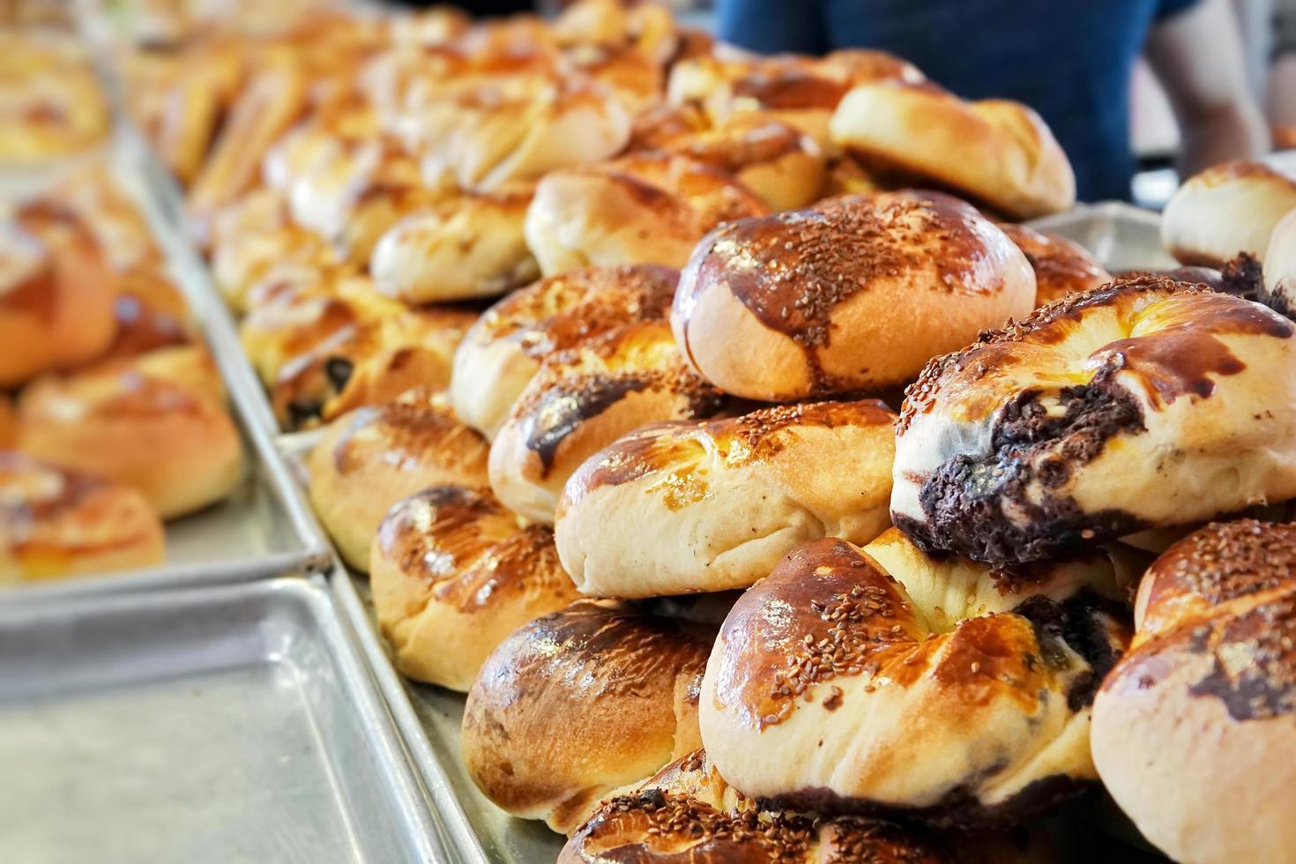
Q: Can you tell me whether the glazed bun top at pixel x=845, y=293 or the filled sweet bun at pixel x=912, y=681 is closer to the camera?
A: filled sweet bun
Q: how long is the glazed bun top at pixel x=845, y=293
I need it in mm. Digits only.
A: 111
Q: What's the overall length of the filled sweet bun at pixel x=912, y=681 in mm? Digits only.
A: 109
